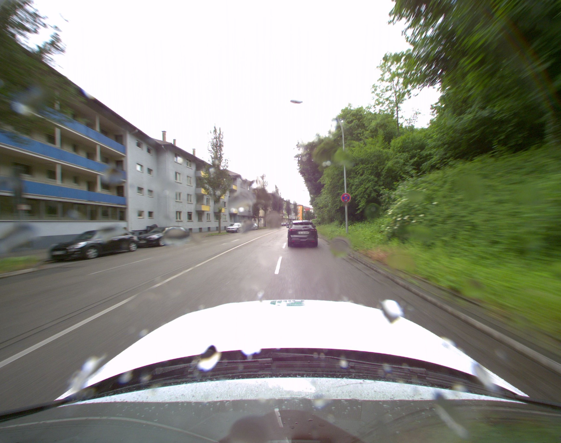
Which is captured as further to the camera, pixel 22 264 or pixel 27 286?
pixel 22 264

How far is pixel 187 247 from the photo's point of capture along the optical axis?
1388cm

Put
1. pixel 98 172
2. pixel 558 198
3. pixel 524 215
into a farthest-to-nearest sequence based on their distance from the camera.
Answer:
pixel 98 172 > pixel 524 215 > pixel 558 198

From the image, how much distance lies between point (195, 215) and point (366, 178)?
1051 inches

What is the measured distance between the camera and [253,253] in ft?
33.2

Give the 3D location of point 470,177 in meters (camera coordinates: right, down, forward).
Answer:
(6.85, -1.54, 7.71)

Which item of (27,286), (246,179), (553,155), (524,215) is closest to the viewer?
(524,215)

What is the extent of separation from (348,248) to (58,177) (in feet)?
73.2

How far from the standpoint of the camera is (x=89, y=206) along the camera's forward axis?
739 inches

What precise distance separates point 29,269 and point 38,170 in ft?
38.8

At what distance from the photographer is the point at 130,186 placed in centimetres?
2239

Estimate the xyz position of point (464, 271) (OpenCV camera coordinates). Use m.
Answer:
(3.70, 1.03, 4.31)

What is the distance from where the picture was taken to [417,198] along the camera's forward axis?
8817 millimetres

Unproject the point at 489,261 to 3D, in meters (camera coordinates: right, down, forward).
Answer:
(4.39, 0.86, 4.49)

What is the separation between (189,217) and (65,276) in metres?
27.3

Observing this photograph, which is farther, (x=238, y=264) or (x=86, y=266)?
(x=86, y=266)

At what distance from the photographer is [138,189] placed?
81.0ft

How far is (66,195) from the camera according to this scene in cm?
1539

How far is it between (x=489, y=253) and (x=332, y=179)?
14781 mm

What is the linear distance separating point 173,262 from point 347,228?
11.5 m

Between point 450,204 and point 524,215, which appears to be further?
point 450,204

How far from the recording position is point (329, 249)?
11173 millimetres

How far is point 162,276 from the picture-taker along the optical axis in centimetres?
609
